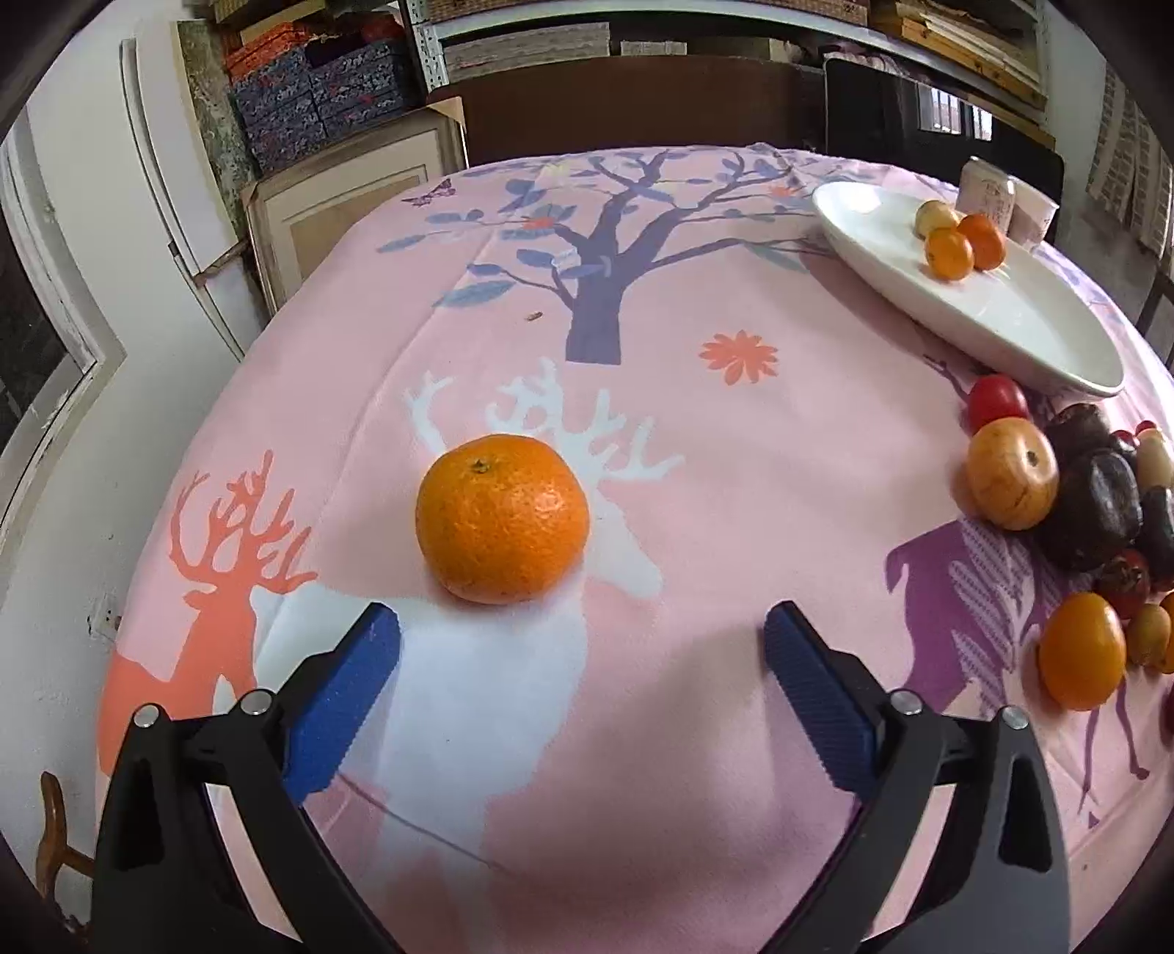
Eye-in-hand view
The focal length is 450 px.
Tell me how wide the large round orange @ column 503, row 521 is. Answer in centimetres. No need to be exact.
4
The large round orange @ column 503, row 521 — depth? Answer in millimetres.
103
